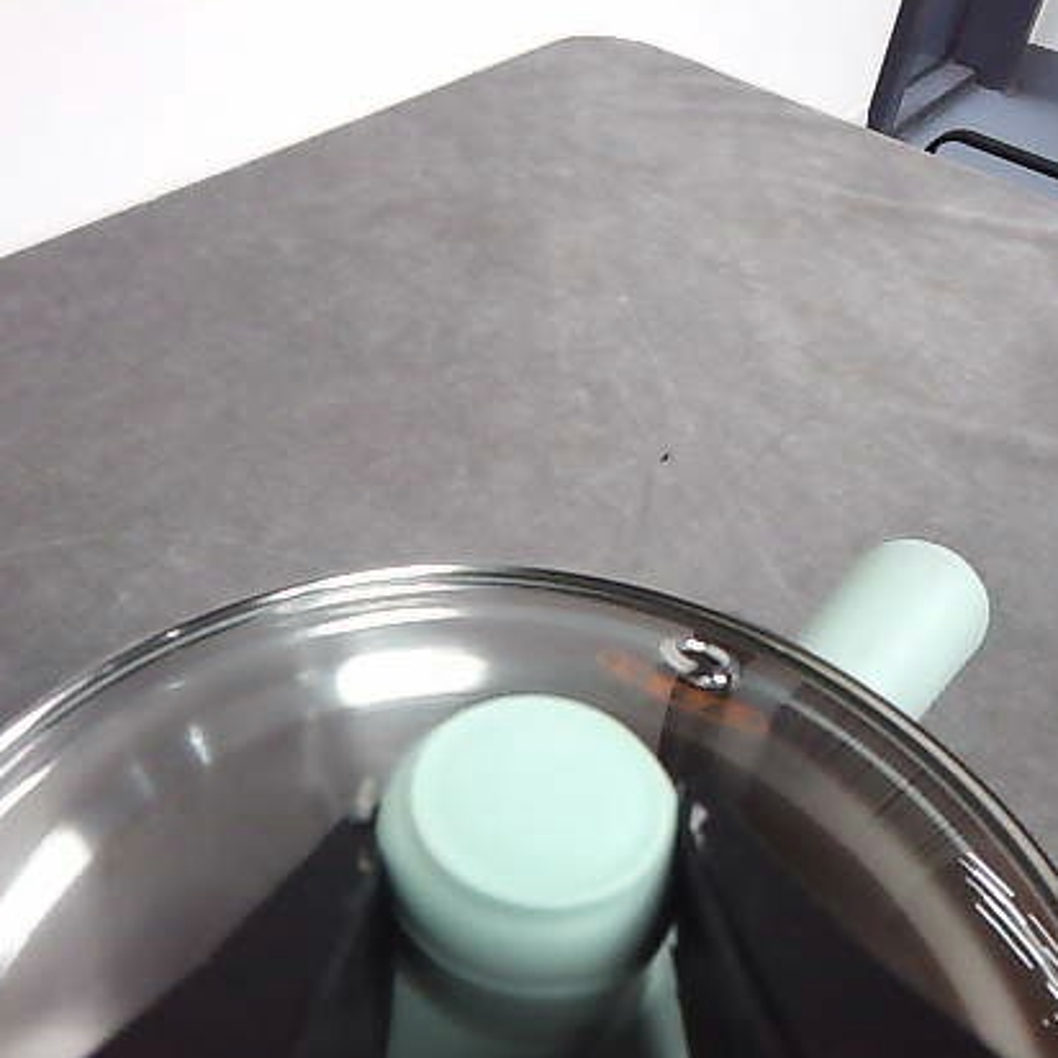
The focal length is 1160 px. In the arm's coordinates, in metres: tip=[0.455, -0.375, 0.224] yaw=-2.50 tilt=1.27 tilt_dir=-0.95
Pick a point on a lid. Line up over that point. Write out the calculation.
Lid: pixel (139, 810)
Going straight down, the gripper lands at: (542, 828)
Error right in the picture ≈ -0.055 m
Error up in the picture ≈ 0.031 m
Picture right, in the arm's axes = (cos(yaw), sin(yaw)) = (cos(-2.50), sin(-2.50)) = (-0.801, -0.598)
Picture up, in the arm's axes = (-sin(yaw), cos(yaw)) = (0.598, -0.801)
Move = error right × picture right + error up × picture up = -0.055 × (-0.801, -0.598) + 0.031 × (0.598, -0.801) = (0.063, 0.008) m
New position = tip + move = (0.455, -0.375) + (0.063, 0.008) = (0.518, -0.367) m
Distance to move = √(0.063² + 0.008²) = 0.064 m
Lined up before moving (within 0.02 m)? 0.064 ≥ 0.02, so no
